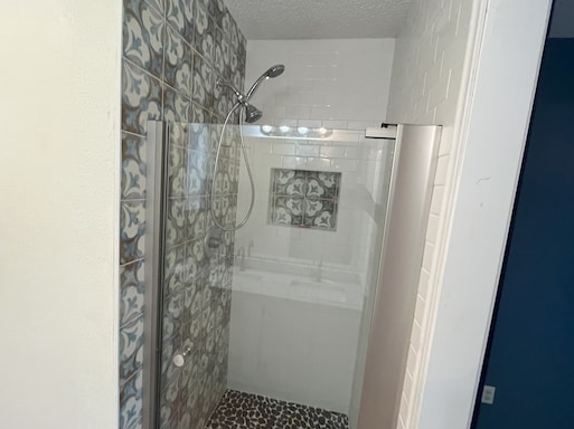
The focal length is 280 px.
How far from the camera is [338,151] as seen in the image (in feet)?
5.94

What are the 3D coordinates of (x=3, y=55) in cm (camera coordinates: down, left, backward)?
(-49, 88, -84)

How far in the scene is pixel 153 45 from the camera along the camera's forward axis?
0.93 metres

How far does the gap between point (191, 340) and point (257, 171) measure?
1082 millimetres

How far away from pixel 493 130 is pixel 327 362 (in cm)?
176

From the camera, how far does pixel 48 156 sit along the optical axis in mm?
859

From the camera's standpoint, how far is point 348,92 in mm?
1841

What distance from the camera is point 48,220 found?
883 millimetres

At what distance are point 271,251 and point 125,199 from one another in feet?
3.84

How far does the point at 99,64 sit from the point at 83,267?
632 mm

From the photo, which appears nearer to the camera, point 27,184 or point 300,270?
point 27,184

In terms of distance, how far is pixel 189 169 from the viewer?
1.25 m

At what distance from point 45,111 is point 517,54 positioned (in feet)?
4.10

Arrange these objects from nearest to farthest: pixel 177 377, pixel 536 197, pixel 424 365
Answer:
pixel 424 365, pixel 177 377, pixel 536 197

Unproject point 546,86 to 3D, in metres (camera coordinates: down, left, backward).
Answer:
(-0.70, -1.41, -1.59)

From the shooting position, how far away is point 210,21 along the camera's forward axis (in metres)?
1.36

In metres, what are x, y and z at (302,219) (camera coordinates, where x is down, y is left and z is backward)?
(0.04, -0.10, -1.91)

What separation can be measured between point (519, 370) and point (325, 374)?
1.16m

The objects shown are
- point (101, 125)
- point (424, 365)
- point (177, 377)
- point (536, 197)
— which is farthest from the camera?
point (536, 197)

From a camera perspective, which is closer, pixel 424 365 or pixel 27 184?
pixel 424 365

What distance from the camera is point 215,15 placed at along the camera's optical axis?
4.58 feet

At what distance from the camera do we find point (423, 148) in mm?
785

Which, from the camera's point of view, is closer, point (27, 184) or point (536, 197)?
point (27, 184)
